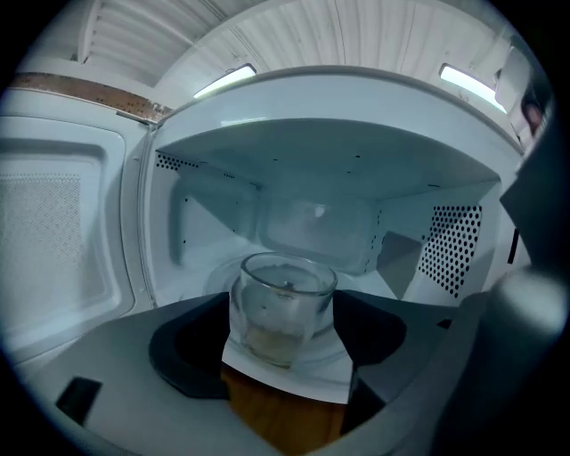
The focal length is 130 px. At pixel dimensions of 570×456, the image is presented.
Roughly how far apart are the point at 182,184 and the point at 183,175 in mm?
13

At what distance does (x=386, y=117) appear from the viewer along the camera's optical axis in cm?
6.5

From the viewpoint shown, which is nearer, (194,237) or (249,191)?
(194,237)

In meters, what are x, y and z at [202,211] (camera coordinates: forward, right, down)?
(0.203, -0.135, -0.024)

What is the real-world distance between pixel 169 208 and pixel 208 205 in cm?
7.7

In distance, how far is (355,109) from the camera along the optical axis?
7.0 cm

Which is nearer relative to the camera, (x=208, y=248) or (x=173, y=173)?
(x=173, y=173)

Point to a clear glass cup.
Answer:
(284,307)

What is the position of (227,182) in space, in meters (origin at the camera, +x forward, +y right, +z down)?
(0.234, -0.105, -0.082)

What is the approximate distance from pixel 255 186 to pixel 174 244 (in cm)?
22.2

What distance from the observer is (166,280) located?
0.447 ft

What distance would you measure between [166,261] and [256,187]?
250 mm

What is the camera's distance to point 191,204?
0.582 feet

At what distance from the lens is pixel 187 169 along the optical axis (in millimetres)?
149

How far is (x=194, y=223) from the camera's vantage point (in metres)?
0.191

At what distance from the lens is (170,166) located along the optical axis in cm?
12.4

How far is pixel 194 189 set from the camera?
6.93 inches

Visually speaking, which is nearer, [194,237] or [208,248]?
[194,237]
